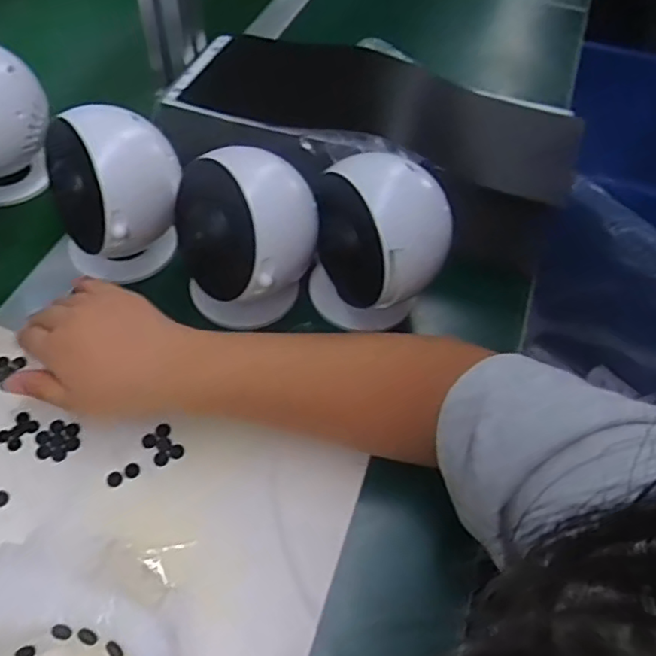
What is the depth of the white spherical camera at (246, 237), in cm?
42.9
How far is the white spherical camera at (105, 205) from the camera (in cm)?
45.3
